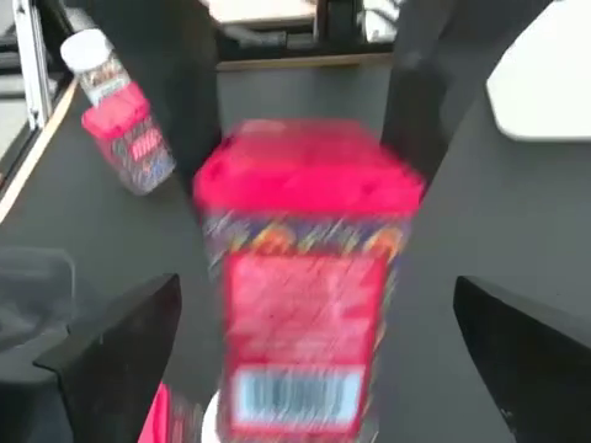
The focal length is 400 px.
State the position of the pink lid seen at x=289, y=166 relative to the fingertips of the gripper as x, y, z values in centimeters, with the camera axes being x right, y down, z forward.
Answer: -0.9, -3.0, -2.7
